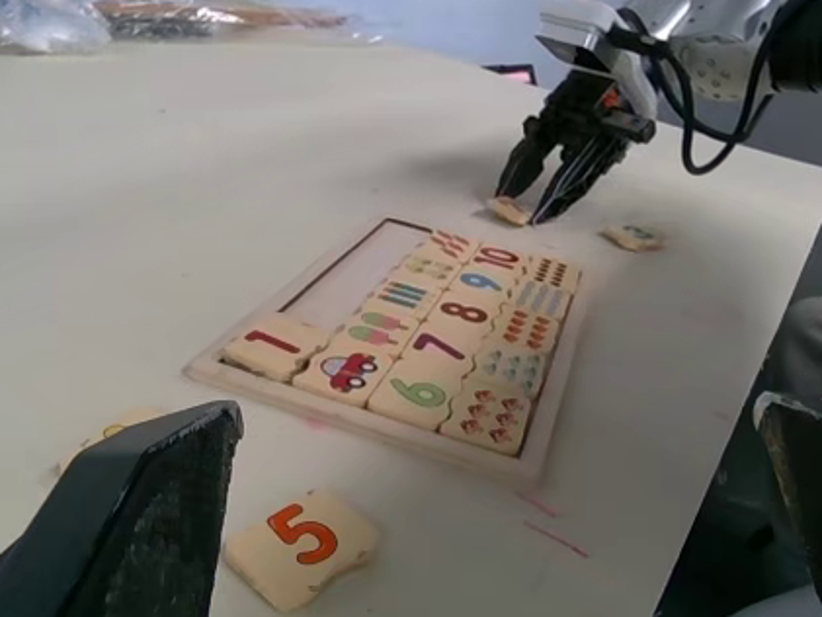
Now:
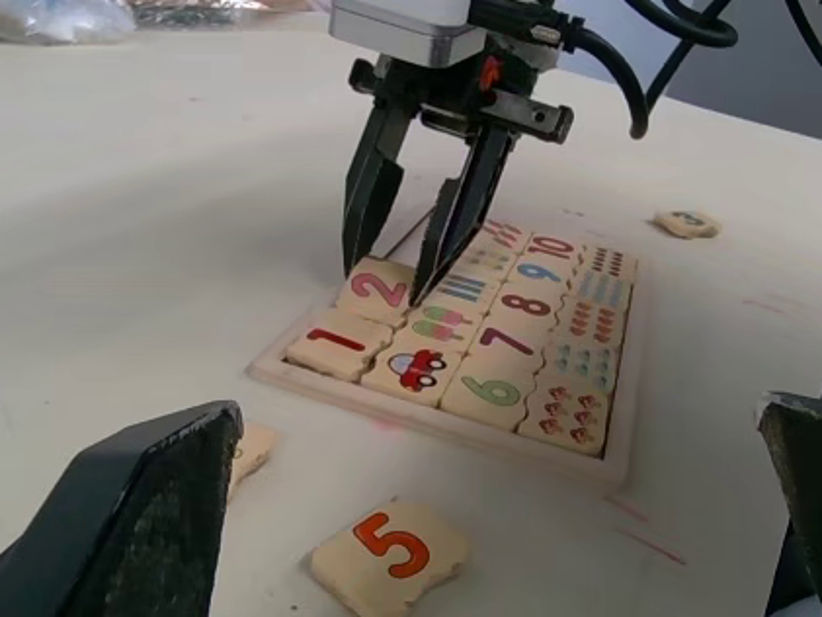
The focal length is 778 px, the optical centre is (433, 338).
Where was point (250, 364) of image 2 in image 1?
[188, 364]
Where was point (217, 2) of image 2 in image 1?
[194, 15]
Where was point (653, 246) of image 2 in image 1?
[598, 259]
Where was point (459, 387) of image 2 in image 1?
[387, 389]
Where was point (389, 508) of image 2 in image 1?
[304, 500]
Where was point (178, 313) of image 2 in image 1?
[123, 316]
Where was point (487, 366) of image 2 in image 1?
[417, 369]
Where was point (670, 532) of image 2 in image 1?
[577, 526]
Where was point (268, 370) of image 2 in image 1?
[204, 370]
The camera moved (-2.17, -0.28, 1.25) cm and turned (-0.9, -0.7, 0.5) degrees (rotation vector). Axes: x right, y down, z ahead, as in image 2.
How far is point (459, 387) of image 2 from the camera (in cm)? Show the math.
Match in image 1: (387, 389)
Lens distortion: small
Corrected for the turn = (387, 389) rotated by (0.9, 0.7, -0.5) degrees = (397, 377)
Disparity in x = 397 - 459 = -62 px
Pixels from centre = 397 - 433 = -36 px
Depth = (focal length * move right - pixels from centre * move ahead) / disparity = (778 * (-2.17) - (-36) * 1.25) / (-62) = (-1688.26 - (-45)) / (-62) = -1643.26 / (-62) = 26.5 cm
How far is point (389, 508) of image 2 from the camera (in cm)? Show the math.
Match in image 1: (304, 500)
Lens distortion: small
Corrected for the turn = (304, 500) rotated by (0.9, 0.7, -0.5) degrees = (315, 488)
Disparity in x = 315 - 389 = -74 px
Pixels from centre = 315 - 433 = -118 px
Depth = (focal length * move right - pixels from centre * move ahead) / disparity = (778 * (-2.17) - (-118) * 1.25) / (-74) = (-1688.26 - (-147.5)) / (-74) = -1540.76 / (-74) = 20.8 cm
